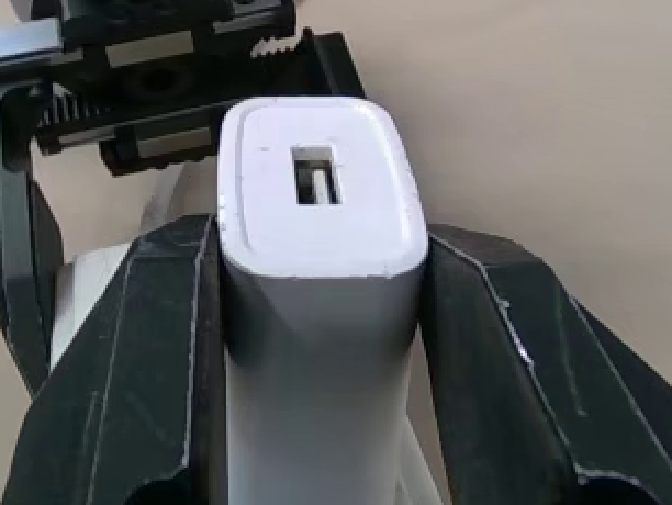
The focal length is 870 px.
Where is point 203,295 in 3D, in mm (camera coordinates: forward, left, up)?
(77, 12, -4)

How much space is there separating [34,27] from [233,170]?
93 mm

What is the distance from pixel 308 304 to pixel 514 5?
0.27m

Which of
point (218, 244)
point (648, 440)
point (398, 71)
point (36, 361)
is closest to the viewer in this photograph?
point (648, 440)

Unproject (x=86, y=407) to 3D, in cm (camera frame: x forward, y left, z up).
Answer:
(6.4, 1.8, -1.1)

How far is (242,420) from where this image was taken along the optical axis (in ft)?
0.33

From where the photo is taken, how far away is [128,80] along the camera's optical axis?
17.6 cm

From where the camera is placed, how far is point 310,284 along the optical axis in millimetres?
87

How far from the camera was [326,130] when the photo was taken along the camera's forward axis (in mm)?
105

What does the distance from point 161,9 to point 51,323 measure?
0.06 m

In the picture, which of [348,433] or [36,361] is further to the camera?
[36,361]

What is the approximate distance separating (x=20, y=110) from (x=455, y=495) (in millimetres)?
120

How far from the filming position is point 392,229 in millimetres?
93

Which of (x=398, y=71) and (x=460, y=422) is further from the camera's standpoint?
(x=398, y=71)

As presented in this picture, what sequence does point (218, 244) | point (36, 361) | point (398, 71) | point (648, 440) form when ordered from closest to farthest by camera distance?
point (648, 440)
point (218, 244)
point (36, 361)
point (398, 71)

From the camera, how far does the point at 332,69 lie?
17.3 cm

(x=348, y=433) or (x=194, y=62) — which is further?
(x=194, y=62)

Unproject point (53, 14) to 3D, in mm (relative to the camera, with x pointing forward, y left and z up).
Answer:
(183, 63, 53)

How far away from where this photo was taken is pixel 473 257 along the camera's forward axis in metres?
0.09

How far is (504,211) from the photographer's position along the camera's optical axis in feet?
0.72

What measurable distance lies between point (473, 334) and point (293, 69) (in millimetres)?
114

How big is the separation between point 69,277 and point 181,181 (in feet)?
0.29

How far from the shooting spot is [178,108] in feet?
0.60
